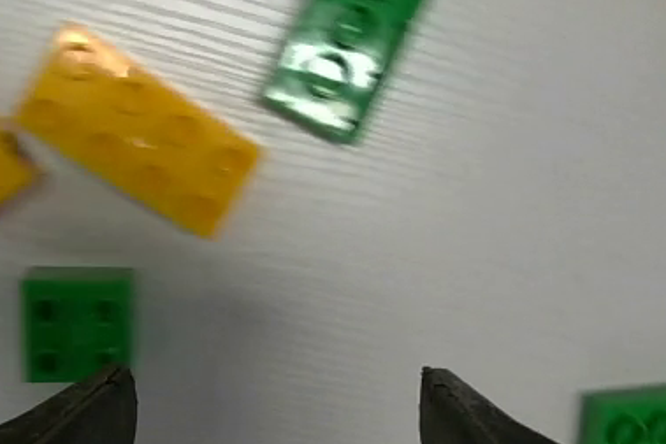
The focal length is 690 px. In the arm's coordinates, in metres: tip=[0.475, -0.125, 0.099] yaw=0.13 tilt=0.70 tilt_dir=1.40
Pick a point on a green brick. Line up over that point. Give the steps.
Green brick: pixel (642, 429)
Spot straight below the gripper: (225, 301)
Error right in the picture ~ 0.157 m
Error up in the picture ~ -0.056 m
Picture right, in the arm's axes = (cos(yaw), sin(yaw)) = (cos(0.13), sin(0.13)) = (0.992, 0.130)
Picture up, in the arm's axes = (-sin(yaw), cos(yaw)) = (-0.130, 0.992)
Move = error right * picture right + error up * picture up = 0.157 * (0.992, 0.130) + (-0.056) * (-0.130, 0.992) = (0.163, -0.035) m
Goal = tip + move = (0.475, -0.125) + (0.163, -0.035) = (0.638, -0.160) m
Length of the move = sqrt(0.163**2 + (-0.035)**2) = 0.167 m
Lined up already (within 0.02 m)? 0.167 >= 0.02, so no
